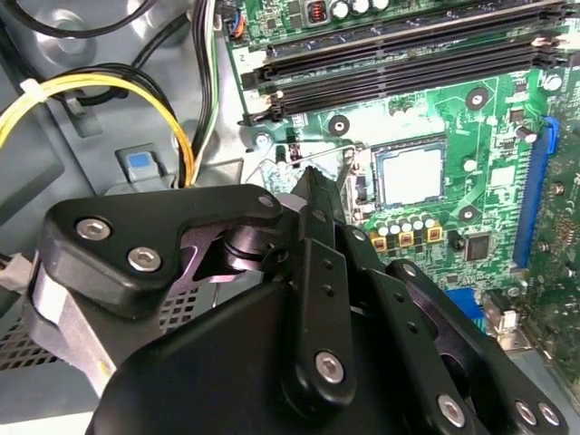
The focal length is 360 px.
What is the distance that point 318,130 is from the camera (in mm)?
200

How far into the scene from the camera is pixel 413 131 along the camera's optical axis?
0.201 meters

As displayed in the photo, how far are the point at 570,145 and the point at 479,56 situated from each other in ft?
0.214

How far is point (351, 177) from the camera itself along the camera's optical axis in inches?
8.36

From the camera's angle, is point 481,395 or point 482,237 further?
point 482,237

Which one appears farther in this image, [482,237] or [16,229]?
[482,237]

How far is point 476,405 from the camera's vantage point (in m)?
0.089

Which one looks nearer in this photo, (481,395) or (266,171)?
(481,395)

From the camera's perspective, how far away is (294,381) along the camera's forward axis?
6.2cm

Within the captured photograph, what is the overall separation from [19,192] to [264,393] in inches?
6.64

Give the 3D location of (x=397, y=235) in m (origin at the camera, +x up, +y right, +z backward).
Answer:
(-0.013, 0.071, -0.234)

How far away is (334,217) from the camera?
0.138 m

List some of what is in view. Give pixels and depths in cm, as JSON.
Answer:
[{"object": "metal-framed socket", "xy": [358, 177], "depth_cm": 21.2}, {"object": "cpu", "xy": [410, 175], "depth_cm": 20.9}]

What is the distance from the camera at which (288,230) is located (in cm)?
11.8

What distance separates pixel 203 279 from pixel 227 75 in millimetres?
126

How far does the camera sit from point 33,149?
18.4 centimetres

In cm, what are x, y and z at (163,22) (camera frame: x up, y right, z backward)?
(9.6, -6.3, -17.8)

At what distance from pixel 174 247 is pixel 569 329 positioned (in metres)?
0.236
